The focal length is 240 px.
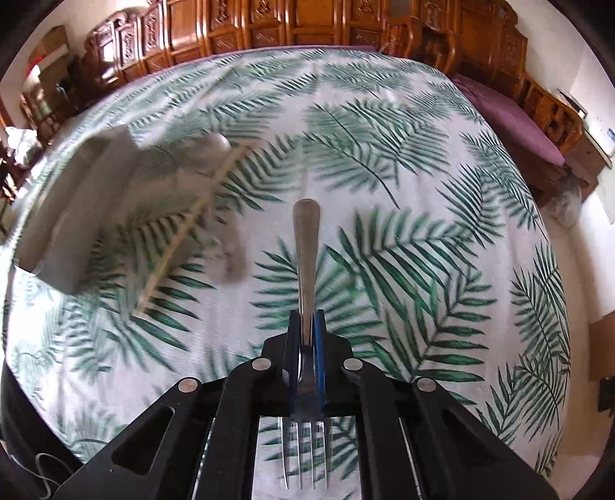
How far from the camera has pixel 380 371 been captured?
0.246 ft

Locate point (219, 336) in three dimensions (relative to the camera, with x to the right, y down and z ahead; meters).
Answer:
(-0.055, 0.049, 0.139)

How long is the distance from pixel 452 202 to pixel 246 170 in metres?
0.19

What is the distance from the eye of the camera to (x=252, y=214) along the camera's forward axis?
0.18 meters

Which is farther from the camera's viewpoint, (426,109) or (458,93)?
(458,93)

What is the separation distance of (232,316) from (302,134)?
19.3 centimetres

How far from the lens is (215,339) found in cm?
13.8

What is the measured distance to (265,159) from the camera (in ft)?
0.69

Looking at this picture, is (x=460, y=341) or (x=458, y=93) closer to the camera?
(x=460, y=341)

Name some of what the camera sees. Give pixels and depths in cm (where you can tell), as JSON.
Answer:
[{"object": "tray", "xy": [77, 215]}, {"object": "metal fork", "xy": [306, 246], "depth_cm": 15.6}]

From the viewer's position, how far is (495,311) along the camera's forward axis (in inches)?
5.42

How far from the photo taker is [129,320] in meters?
0.14

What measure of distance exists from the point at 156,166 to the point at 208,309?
7.51 inches

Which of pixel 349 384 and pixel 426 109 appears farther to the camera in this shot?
pixel 426 109

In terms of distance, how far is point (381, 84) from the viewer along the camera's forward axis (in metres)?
0.30

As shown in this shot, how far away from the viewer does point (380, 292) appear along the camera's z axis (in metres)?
0.15

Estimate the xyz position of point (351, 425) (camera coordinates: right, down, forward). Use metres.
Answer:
(0.026, 0.097, 0.113)

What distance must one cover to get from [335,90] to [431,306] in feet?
1.03
